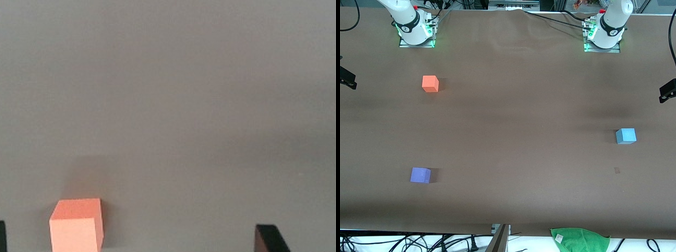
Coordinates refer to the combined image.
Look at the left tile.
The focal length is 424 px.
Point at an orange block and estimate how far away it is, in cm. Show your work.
Location: (75, 231)
Endpoints: (49, 232), (103, 229)
Size in pixels = sqrt((103 - 49)**2 + (232 - 229)**2) = 54 px
Real size ~ 7.1 cm
Distance from the camera = focal length * real size / size in pixels = 424 * 7.1 / 54 = 55.7 cm
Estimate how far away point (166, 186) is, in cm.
61.1
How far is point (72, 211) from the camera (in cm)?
58.2
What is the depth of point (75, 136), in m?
0.59
